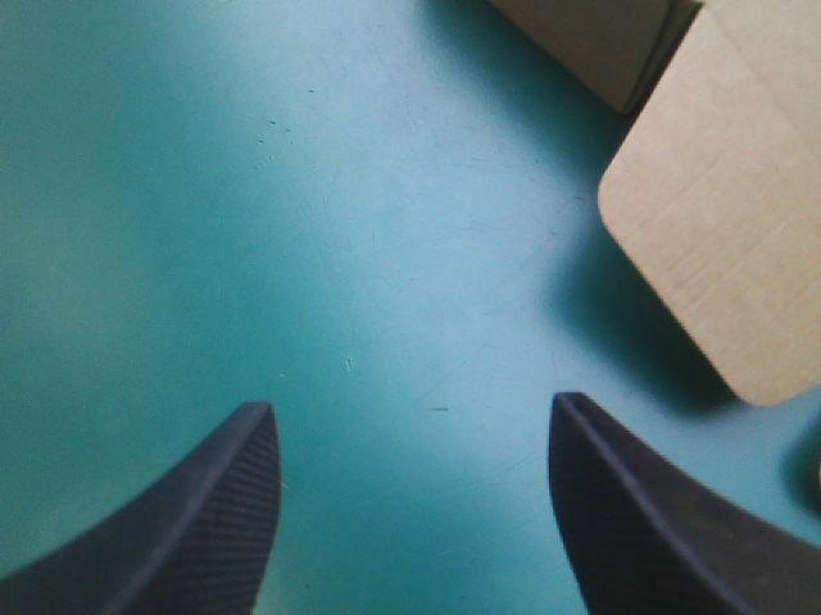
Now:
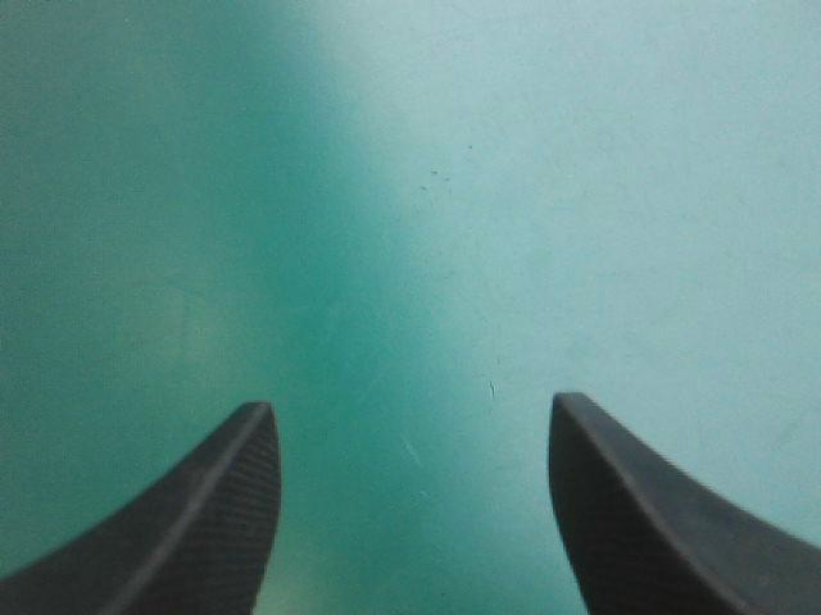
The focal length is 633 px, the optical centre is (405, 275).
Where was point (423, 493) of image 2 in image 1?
hidden
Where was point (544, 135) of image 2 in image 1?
[392, 76]
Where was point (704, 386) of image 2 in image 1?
[558, 337]
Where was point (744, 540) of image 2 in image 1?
on the gripper
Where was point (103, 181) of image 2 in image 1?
out of view
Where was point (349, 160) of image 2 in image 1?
[176, 112]
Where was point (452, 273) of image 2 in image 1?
[301, 237]
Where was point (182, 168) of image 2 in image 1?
out of view
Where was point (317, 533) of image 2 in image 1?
hidden
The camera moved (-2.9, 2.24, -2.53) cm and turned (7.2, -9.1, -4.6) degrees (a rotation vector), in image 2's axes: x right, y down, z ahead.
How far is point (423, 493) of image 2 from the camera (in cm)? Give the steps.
In image 1: hidden, so can't triangulate
Estimated depth ≈ 32.4 cm
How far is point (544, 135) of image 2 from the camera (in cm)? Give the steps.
In image 1: (392, 76)
Lens distortion: small
Without the rotation = (392, 76) rotated by (-7.2, 9.1, 4.6) degrees = (505, 162)
Disparity in x = 505 − 544 = -39 px
Pixels from centre = 505 − 405 = 100 px
Depth = (focal length × move right − pixels from centre × move ahead) ÷ disparity = (633 × (-2.9) − 100 × (-2.53)) ÷ (-39) = (-1835.7 − (-253)) ÷ (-39) = -1582.7 ÷ (-39) = 40.6 cm
